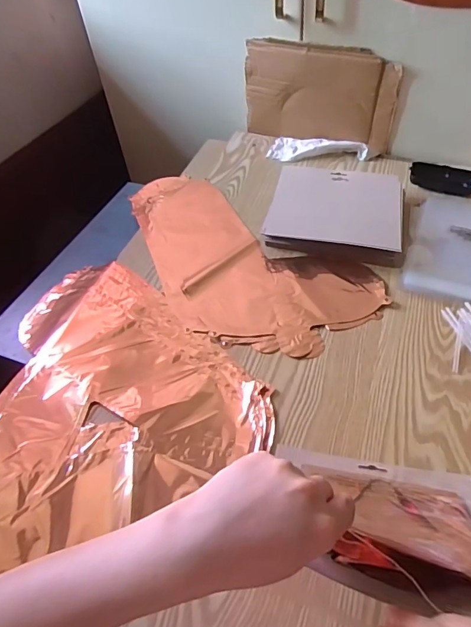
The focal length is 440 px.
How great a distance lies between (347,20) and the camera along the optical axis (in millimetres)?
665

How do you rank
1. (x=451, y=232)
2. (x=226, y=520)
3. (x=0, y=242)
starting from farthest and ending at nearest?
1. (x=0, y=242)
2. (x=451, y=232)
3. (x=226, y=520)

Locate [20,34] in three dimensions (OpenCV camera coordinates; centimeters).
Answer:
(-47.6, -62.0, 94.4)

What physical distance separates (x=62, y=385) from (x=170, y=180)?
1.432 feet

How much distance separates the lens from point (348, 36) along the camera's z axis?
0.68 meters

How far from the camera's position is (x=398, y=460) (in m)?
0.46

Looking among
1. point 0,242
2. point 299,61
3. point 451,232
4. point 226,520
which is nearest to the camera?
point 226,520

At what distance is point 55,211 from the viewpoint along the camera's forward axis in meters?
1.12

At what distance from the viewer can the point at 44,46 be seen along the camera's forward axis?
1.00m

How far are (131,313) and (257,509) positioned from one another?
393 millimetres

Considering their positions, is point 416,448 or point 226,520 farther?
point 416,448

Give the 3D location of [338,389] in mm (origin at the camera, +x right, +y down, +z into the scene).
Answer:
(120, 87, 513)

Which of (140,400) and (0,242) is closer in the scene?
(140,400)

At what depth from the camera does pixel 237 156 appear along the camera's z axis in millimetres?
839

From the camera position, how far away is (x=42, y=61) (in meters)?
1.01

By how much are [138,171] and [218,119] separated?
0.28 m

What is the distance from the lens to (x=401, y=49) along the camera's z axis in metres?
0.69

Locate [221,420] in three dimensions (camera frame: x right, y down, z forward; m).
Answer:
(-0.014, 0.116, 0.496)

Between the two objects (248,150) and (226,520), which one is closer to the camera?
(226,520)

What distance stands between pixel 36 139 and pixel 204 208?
1.923 feet

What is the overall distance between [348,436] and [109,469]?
0.823 ft

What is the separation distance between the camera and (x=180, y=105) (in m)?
0.98

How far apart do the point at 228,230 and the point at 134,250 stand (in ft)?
0.50
